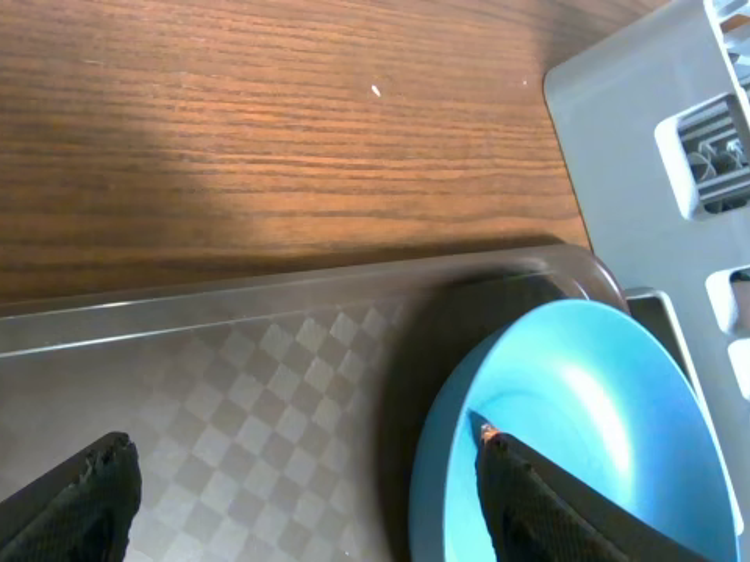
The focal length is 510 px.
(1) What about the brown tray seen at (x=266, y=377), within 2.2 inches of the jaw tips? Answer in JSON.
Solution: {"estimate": false}
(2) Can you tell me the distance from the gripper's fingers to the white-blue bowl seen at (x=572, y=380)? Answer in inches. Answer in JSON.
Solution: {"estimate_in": 10}
